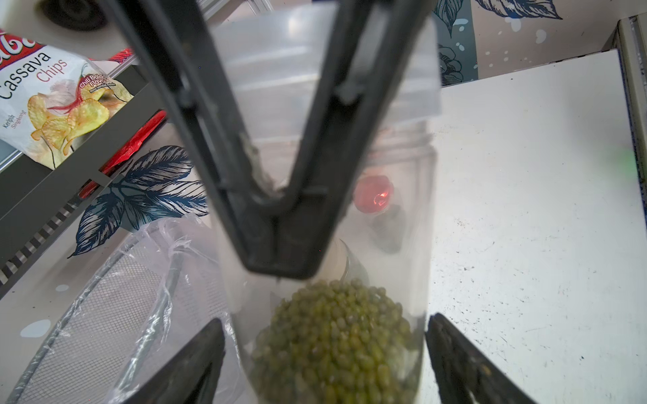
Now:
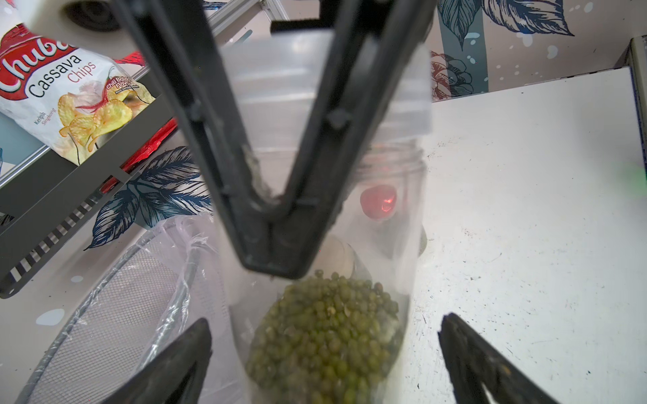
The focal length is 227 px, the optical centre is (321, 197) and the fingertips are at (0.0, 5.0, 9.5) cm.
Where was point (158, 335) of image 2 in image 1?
[137, 347]
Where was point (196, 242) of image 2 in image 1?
[178, 247]
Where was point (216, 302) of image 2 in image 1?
[202, 308]
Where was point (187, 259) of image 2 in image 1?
[169, 264]
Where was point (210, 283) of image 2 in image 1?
[195, 289]
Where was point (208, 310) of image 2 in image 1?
[193, 317]
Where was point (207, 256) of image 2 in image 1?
[191, 260]
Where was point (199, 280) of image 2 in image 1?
[183, 286]
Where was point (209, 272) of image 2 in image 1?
[193, 277]
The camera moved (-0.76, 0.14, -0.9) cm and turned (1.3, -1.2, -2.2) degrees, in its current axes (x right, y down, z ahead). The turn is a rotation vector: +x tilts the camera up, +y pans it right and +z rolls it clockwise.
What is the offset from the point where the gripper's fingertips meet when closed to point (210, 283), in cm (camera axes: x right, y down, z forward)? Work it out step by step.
Same point in image 1: (195, 289)
Lens distortion: small
With the camera's turn undone = (195, 289) rotated by (-1.3, 1.2, 2.2) degrees = (197, 289)
Disparity in x = 197 - 210 = -13 px
Pixels from centre = 197 - 321 = -124 px
Depth = (focal length * move right - pixels from centre * move ahead) / disparity = (227 * (-0.76) - (-124) * (-0.9)) / (-13) = (-172.52 - 111.6) / (-13) = -284.12 / (-13) = 21.9 cm
Right of the camera ~ -10.7 cm
Down from the camera ~ 7.8 cm
From the fingertips = (right, down, depth) - fingertips = (-10.7, 7.8, 21.9) - (0.0, 5.0, 9.5) = (-10.7, 2.8, 12.4) cm
Is that point where the fingertips would close? no
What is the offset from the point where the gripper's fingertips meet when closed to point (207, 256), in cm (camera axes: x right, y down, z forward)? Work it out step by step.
Same point in image 1: (191, 260)
Lens distortion: small
With the camera's turn undone = (191, 260) rotated by (-1.3, 1.2, 2.2) degrees = (194, 260)
Disparity in x = 194 - 207 = -13 px
Pixels from centre = 194 - 321 = -127 px
Depth = (focal length * move right - pixels from centre * move ahead) / disparity = (227 * (-0.76) - (-127) * (-0.9)) / (-13) = (-172.52 - 114.3) / (-13) = -286.82 / (-13) = 22.1 cm
Right of the camera ~ -11.1 cm
Down from the camera ~ 5.3 cm
From the fingertips = (right, down, depth) - fingertips = (-11.1, 5.3, 22.1) - (0.0, 5.0, 9.5) = (-11.1, 0.3, 12.6) cm
Is that point where the fingertips would close? no
